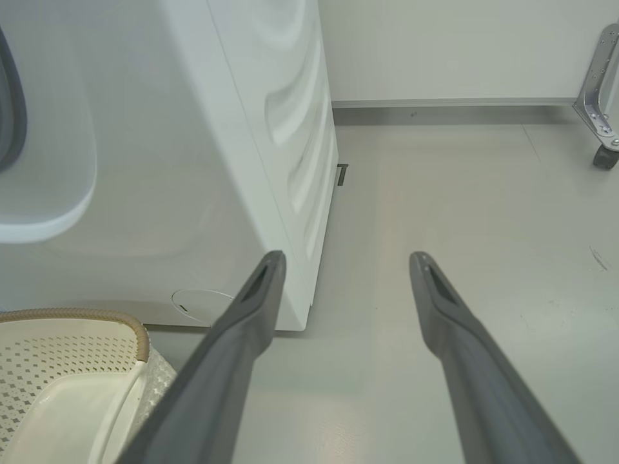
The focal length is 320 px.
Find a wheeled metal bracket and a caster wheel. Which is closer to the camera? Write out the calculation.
Wheeled metal bracket: pixel (588, 104), depth: about 67.8 cm
Caster wheel: pixel (605, 160), depth: about 61.1 cm
Compare the depths: 61.1 < 67.8
Closer to the camera: caster wheel
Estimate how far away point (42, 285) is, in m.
0.397
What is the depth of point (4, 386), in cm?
38.4
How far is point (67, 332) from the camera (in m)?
0.372
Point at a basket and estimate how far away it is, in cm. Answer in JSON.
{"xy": [46, 392], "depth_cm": 42.2}
